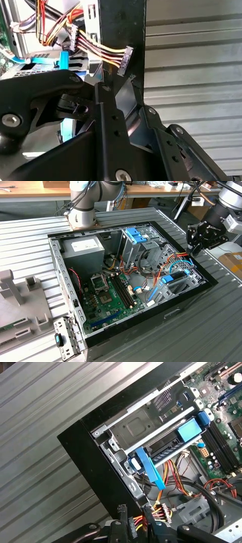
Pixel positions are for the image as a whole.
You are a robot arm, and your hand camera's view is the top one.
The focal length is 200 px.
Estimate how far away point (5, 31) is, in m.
0.321
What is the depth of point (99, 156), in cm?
7.4
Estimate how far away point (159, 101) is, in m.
0.403
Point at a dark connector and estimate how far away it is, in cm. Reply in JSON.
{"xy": [125, 59], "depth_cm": 16.8}
